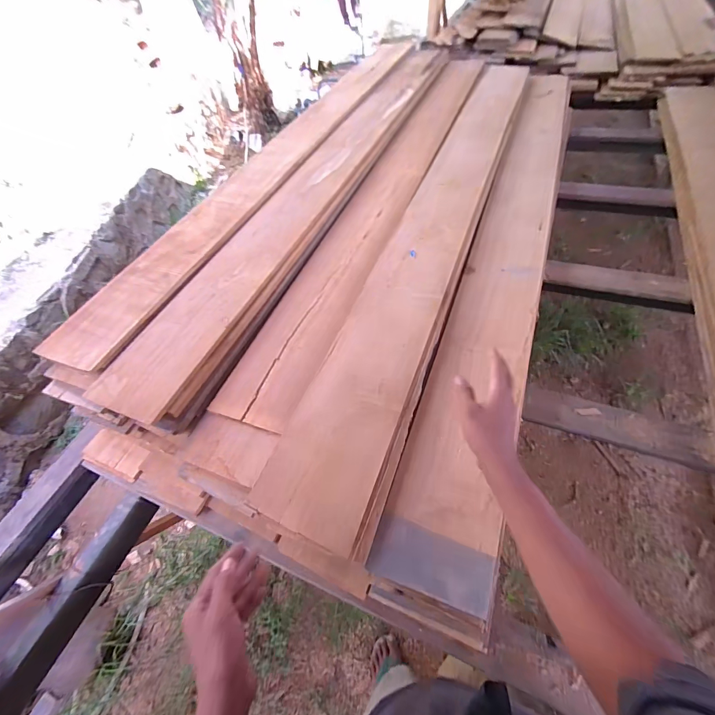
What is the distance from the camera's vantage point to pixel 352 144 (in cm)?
123.9

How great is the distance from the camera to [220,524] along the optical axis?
2.407 ft

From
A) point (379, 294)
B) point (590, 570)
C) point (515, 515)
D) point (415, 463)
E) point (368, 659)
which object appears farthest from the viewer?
point (368, 659)

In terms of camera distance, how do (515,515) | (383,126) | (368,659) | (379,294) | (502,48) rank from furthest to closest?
(502,48) > (383,126) > (368,659) > (379,294) > (515,515)

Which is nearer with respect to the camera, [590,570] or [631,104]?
[590,570]

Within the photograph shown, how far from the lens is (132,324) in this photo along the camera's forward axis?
2.514 feet

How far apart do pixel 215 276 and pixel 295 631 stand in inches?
50.38

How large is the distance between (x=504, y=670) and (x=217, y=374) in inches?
29.91

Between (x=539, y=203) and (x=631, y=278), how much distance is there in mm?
359

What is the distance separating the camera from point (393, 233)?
38.56 inches

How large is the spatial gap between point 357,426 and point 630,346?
1849 mm

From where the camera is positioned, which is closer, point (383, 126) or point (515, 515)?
point (515, 515)

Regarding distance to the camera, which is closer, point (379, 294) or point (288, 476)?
point (288, 476)

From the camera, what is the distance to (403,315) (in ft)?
2.568

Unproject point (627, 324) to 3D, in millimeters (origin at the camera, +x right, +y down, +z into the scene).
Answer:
(1481, -180, 1866)

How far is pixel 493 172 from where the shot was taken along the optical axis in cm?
121.6

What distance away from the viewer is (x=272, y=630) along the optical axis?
1212 mm

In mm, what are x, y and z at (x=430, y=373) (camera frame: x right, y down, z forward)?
(162, 37, 752)

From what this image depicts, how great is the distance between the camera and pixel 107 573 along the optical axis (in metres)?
0.861

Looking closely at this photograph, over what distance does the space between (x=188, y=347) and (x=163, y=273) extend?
285mm

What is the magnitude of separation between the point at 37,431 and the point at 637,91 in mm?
3627

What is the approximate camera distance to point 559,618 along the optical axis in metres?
0.353

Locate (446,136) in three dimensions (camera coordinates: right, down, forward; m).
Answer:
(0.348, -0.868, 1.327)
